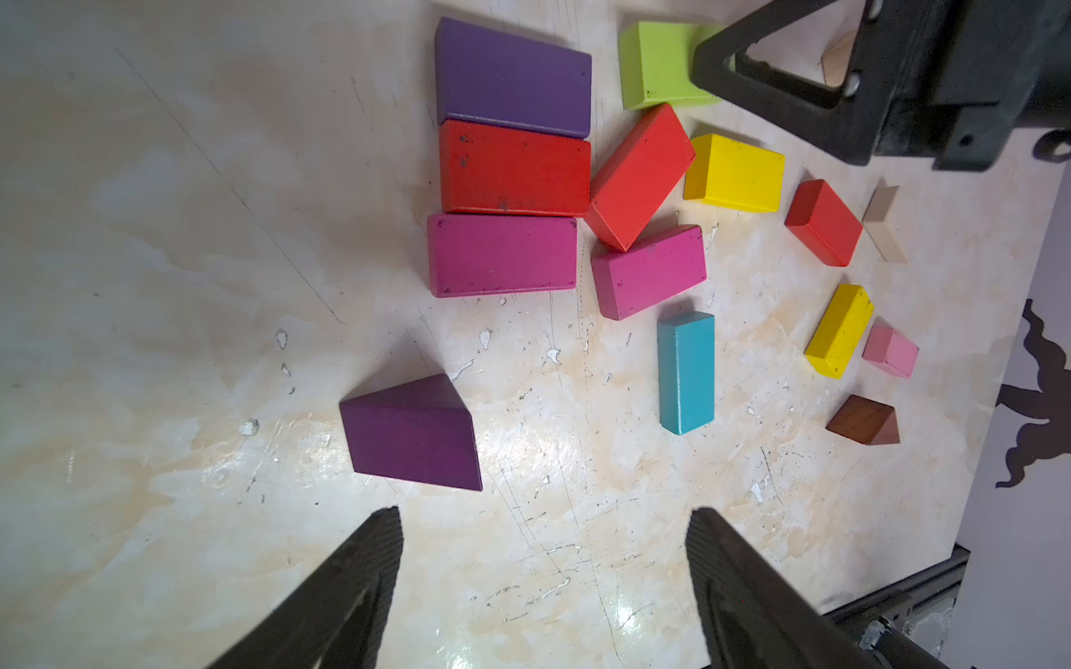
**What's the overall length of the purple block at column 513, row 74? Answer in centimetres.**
6.2 cm.

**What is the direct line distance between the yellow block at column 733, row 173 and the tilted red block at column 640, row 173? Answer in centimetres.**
6.3 cm.

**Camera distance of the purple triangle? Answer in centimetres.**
13.3 cm.

